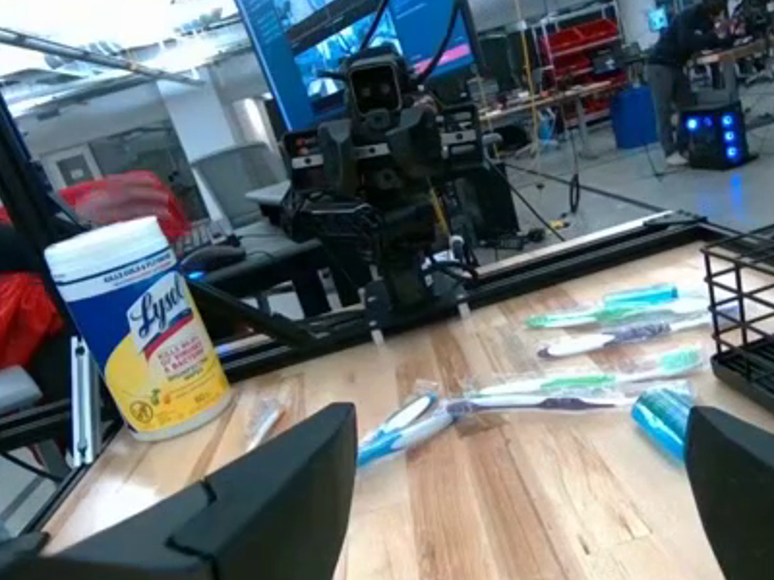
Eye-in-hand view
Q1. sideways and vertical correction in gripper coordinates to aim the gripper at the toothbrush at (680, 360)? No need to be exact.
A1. 16 cm to the right / 15 cm down.

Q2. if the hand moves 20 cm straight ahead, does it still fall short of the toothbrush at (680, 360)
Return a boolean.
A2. True

